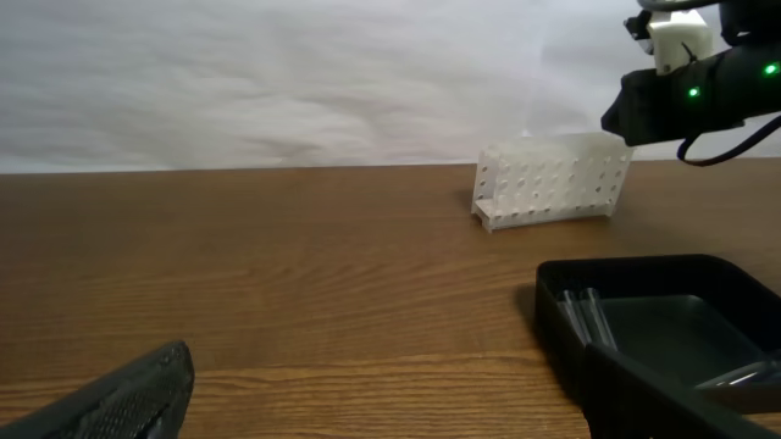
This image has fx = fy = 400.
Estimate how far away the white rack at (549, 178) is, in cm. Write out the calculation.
Actual size: about 18.1 cm
Edge pixels: (475, 188), (628, 168)
Apparent size = sqrt((628 - 475)^2 + (188 - 168)^2) = 154 px
Depth = focal length * actual size / apparent size = 400 * 18.1 / 154 = 47.0 cm
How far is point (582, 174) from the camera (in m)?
0.461
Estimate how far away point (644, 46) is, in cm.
37.6
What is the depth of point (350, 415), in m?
0.269
